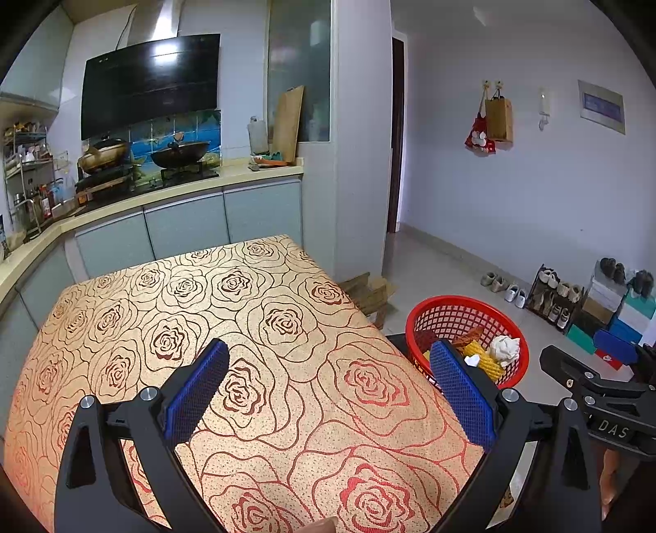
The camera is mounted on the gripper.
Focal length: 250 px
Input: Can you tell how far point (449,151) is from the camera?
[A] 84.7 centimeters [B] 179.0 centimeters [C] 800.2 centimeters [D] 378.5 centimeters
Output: B
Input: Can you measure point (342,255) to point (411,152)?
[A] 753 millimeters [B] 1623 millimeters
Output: B
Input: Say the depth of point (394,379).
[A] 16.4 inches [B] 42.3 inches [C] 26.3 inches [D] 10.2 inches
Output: D
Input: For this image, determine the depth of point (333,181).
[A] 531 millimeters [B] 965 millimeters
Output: B
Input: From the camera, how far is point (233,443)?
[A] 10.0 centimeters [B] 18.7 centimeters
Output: B
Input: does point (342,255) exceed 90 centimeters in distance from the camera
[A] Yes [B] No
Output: A
